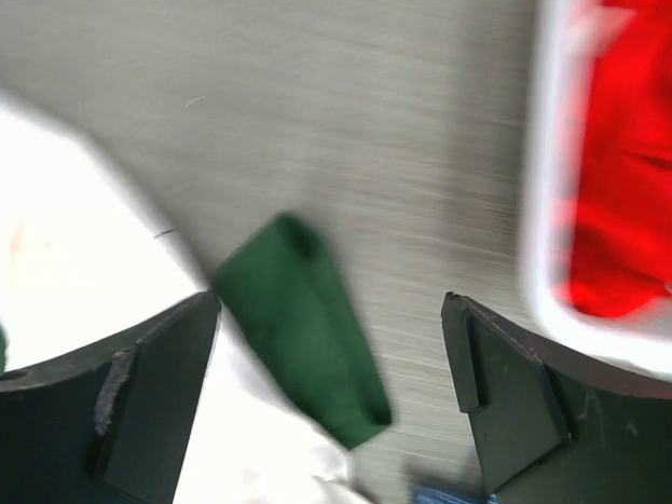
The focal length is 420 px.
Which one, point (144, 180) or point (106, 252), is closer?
point (106, 252)

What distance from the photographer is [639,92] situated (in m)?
0.201

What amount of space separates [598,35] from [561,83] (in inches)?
1.54

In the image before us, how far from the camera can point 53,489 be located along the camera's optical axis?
0.069 metres

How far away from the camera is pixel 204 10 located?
1.024ft

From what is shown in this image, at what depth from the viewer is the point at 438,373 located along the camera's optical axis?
30.8cm

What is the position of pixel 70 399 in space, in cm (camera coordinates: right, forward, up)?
(-4.3, 6.9, -2.4)

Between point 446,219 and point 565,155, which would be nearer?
point 565,155

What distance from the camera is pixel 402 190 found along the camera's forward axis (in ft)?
1.021

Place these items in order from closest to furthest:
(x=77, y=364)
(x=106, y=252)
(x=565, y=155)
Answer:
(x=77, y=364), (x=565, y=155), (x=106, y=252)

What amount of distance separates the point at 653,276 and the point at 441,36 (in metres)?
0.219

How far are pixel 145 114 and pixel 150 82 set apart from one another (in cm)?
2.5

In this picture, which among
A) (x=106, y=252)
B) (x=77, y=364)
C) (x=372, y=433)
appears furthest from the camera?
(x=372, y=433)

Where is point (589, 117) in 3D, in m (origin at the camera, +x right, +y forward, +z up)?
(0.135, 0.222, 0.072)

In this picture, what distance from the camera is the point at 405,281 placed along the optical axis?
309mm

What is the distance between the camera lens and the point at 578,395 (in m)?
0.069

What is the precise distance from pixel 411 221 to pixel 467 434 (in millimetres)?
161

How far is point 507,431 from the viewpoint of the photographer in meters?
0.097

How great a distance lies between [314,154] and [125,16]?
6.86 inches

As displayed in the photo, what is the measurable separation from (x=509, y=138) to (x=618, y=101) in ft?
0.347

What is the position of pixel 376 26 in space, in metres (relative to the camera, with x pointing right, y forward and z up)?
(0.031, 0.314, 0.169)

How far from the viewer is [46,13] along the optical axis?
1.015 ft

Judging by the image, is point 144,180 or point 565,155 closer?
point 565,155
